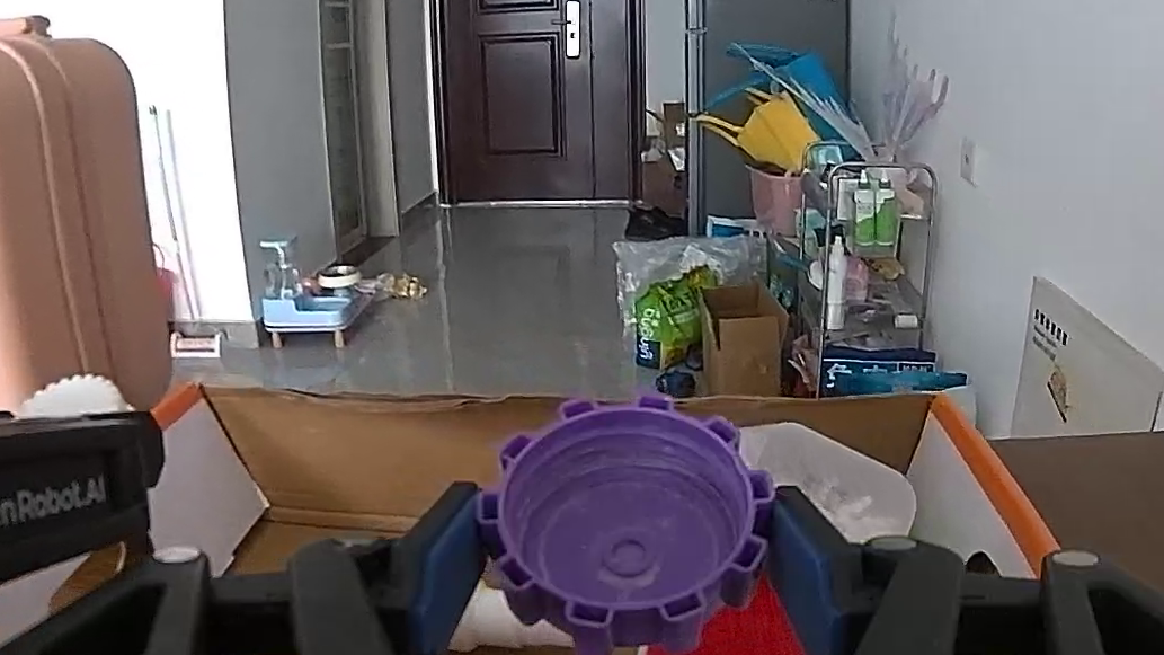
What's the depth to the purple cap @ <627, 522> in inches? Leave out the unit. 5.6
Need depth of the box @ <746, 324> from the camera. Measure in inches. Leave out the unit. 81.5
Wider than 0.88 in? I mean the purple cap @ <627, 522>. yes
